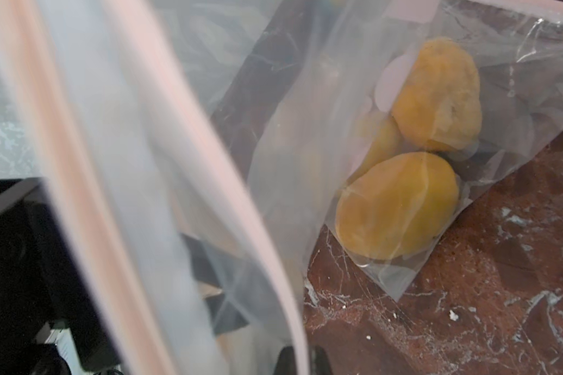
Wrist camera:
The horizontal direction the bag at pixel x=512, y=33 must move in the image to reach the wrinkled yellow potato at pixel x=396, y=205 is left.
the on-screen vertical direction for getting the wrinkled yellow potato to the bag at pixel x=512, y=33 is up
